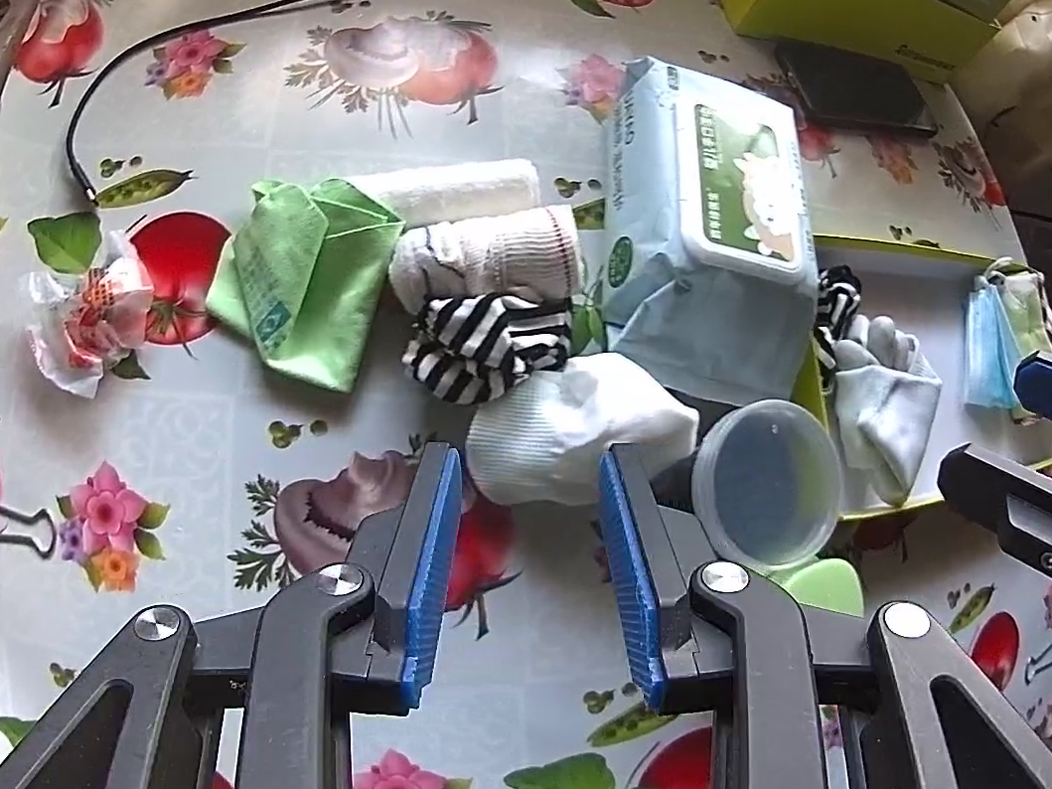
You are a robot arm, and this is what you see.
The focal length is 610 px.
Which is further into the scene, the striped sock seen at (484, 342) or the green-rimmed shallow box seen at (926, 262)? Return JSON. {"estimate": "green-rimmed shallow box"}
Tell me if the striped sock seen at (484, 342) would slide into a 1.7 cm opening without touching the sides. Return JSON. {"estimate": false}
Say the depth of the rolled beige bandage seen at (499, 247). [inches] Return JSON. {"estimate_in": 9.7}
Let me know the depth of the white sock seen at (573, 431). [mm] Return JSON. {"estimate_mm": 227}
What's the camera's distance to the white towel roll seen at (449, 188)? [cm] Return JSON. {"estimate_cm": 26.6}
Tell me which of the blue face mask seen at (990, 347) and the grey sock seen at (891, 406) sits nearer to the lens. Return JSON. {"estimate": "grey sock"}
